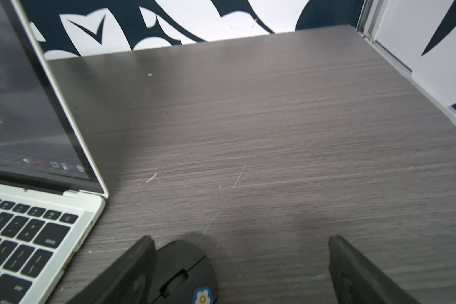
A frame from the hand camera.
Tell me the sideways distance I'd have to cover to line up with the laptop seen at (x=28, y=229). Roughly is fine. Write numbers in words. left: nineteen centimetres
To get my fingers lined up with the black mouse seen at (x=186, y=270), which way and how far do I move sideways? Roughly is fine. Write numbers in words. left: four centimetres
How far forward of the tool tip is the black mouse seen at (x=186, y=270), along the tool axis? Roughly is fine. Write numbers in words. two centimetres
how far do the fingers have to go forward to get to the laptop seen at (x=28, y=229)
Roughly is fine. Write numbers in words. five centimetres
